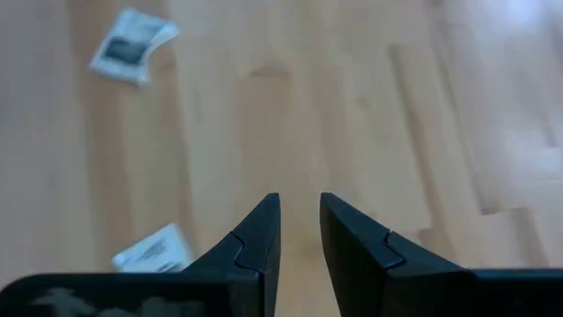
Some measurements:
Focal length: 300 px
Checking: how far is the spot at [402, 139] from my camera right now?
9.8 in
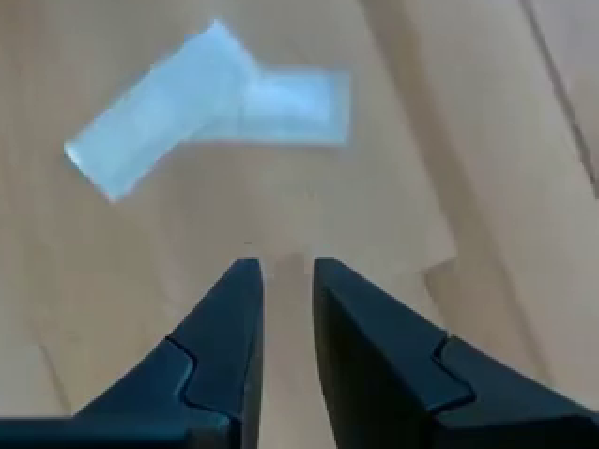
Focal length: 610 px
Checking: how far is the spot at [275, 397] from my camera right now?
7.7 in
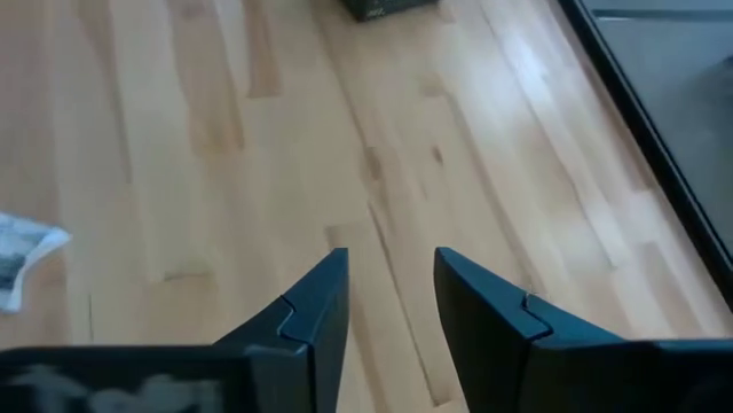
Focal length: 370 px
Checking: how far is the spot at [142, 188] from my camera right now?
10.9 in
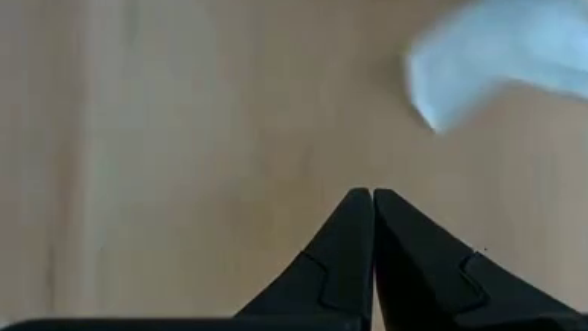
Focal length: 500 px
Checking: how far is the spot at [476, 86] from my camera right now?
5.2 in
